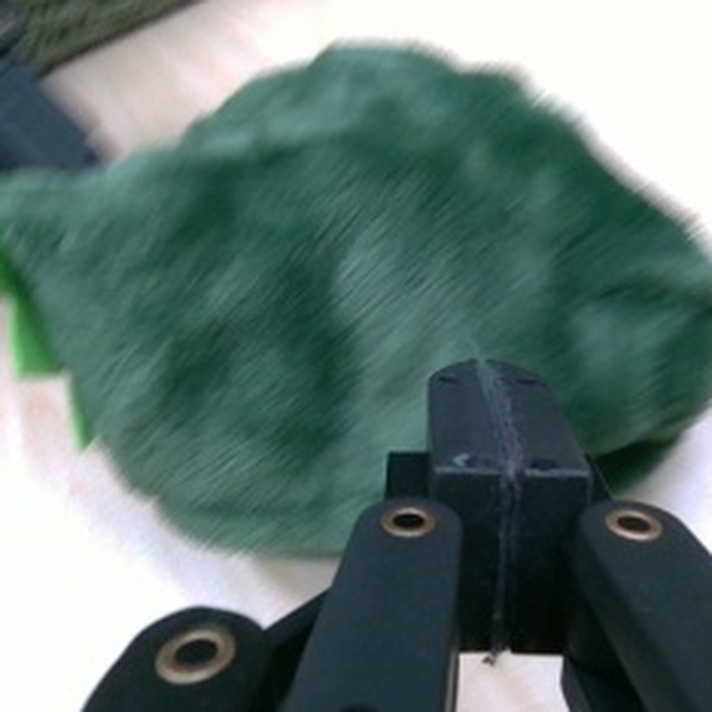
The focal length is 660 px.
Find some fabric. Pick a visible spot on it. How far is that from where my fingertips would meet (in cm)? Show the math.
Where the fingertips would meet: at (468, 403), depth ≈ 11.2 cm
Fabric: at (381, 229), depth ≈ 13.2 cm
Forward = object depth - fingertip depth = 13.2 - 11.2 = 2.0 cm
Right of the fingertips ≈ -1.6 cm
Down from the fingertips ≈ -3.4 cm
Distance = √(forward² + right² + down²) = √(2.0² + (-1.6)² + (-3.4)²) = 4.3 cm
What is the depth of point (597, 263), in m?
0.131
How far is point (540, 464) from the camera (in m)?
0.075
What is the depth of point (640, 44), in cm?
25.4
